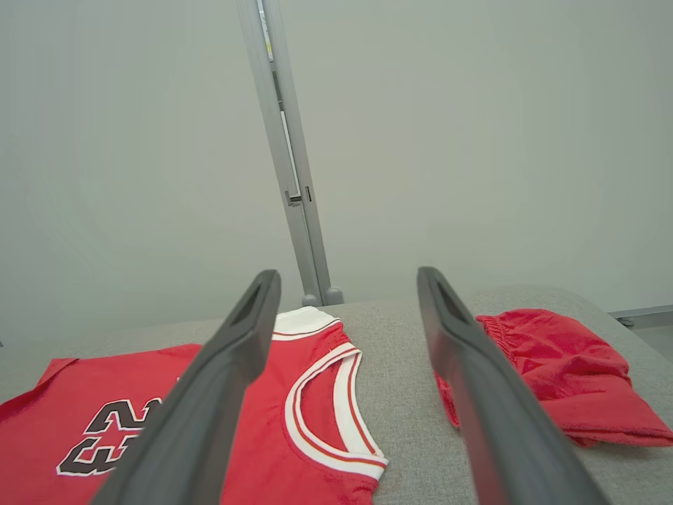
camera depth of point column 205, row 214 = 77.8 centimeters
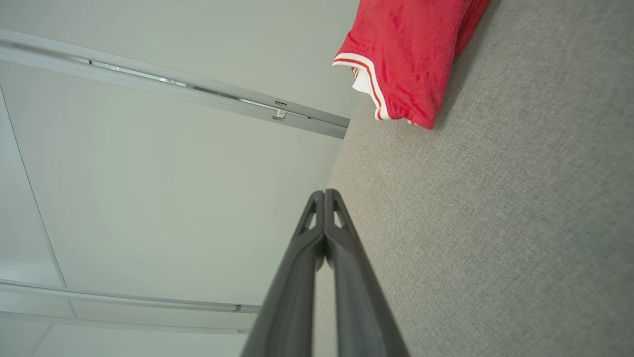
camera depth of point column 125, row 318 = 108.3 centimeters
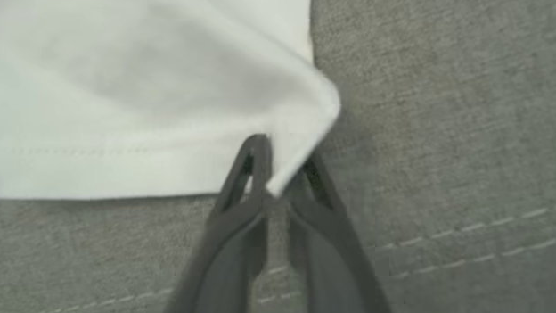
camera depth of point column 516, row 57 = 9.1 centimeters
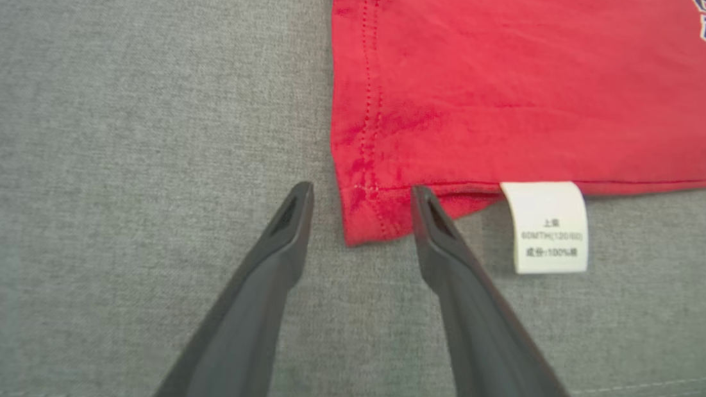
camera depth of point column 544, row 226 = 9.7 centimeters
